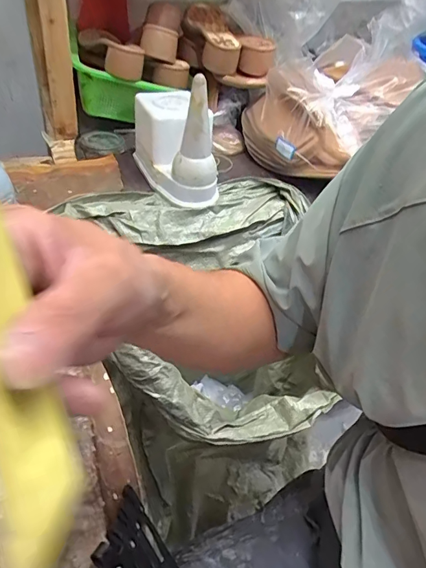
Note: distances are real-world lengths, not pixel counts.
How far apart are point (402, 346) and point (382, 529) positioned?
142 mm

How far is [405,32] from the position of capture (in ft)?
2.692

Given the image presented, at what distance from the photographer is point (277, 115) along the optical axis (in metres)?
0.698

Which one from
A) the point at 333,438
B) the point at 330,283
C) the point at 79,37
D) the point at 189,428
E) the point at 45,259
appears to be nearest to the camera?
the point at 45,259

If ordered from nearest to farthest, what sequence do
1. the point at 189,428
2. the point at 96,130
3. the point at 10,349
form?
1. the point at 10,349
2. the point at 189,428
3. the point at 96,130

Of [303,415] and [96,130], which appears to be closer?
[303,415]

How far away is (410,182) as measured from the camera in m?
0.260

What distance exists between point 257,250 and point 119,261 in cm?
23.1

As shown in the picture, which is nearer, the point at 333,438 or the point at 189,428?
the point at 189,428

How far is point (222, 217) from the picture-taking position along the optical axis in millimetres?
649

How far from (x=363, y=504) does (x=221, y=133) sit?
0.665 m

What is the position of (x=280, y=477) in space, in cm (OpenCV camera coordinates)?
(12.4, 35.8, 79.8)

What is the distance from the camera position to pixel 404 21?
836 mm

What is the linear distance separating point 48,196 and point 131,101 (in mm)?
301

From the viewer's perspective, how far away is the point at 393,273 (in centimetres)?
26.7

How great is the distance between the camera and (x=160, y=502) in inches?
26.84

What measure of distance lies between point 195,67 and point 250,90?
115 mm

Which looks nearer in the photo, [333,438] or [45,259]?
[45,259]

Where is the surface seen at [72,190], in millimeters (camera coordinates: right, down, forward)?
(-218, -145, 670)

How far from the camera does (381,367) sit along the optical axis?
0.268 metres

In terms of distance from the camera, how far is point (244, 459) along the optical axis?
74.6 cm

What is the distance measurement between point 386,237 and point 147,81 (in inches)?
24.39

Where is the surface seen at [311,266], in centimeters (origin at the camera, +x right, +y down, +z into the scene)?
(7.4, -1.3, 32.3)
